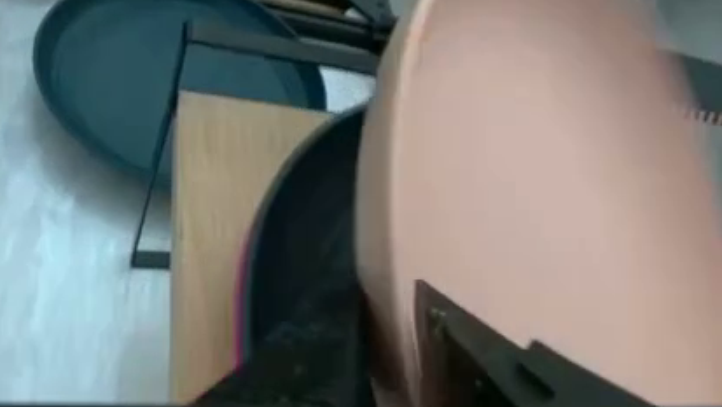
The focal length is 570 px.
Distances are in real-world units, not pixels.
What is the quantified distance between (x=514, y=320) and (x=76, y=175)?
11.24 inches

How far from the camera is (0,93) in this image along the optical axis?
34.3 centimetres

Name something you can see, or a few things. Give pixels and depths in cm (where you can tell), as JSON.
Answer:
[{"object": "pale pink plate", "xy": [556, 152], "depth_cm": 19.3}, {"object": "charcoal plate", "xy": [305, 252]}]

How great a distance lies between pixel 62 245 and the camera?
1.022 ft

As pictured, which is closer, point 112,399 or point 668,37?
point 112,399

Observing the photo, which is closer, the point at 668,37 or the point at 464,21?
the point at 464,21

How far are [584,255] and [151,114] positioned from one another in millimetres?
285

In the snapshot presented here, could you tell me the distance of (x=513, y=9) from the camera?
0.175m

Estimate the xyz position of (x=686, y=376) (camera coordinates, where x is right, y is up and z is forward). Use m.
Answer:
(0.105, -0.056, 0.191)

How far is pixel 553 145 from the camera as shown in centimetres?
19.2

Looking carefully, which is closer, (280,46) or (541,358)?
(541,358)

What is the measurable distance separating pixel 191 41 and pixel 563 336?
0.154 metres

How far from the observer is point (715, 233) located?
0.212m

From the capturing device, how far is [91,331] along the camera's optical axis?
0.969ft

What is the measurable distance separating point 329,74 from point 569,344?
0.331 metres

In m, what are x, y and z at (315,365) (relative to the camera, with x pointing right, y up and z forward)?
(-0.006, -0.019, 0.068)

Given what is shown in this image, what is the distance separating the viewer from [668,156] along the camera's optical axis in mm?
215

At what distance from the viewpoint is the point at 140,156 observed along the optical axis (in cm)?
34.0
